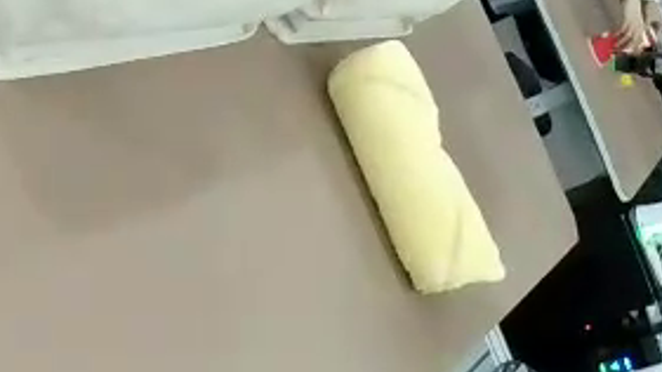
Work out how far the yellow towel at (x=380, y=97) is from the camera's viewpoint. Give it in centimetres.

approx. 68.8 cm

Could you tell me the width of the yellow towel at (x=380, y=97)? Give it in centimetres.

approx. 6.9 cm

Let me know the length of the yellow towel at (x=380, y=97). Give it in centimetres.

approx. 21.2 cm

